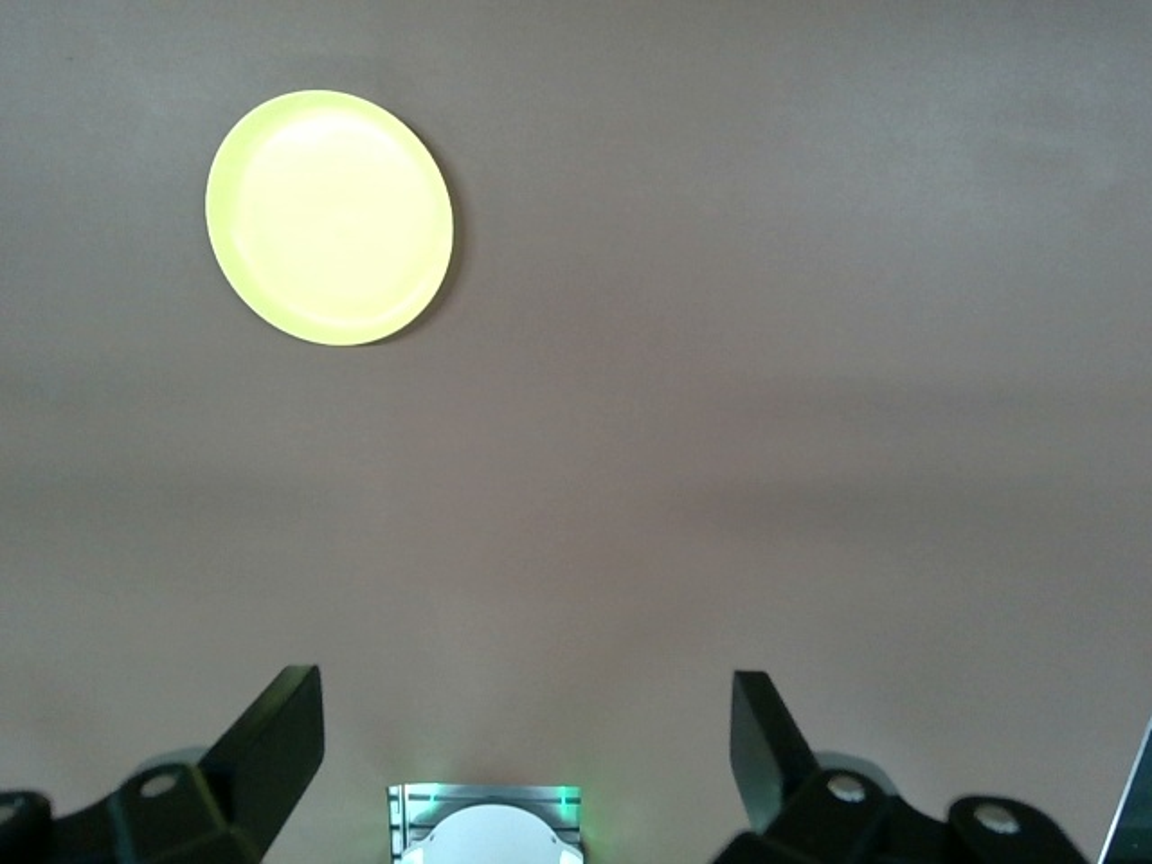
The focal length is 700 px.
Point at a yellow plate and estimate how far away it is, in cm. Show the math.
Location: (326, 202)
Opposite edges: (236, 125), (422, 310)
Apparent size = √((422 − 236)² + (310 − 125)²) = 262 px
True size ≈ 18.7 cm
Distance = focal length × true size / apparent size = 700 × 18.7 / 262 = 50.0 cm
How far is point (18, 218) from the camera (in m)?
0.533
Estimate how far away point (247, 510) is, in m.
0.612
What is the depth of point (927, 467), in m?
0.615
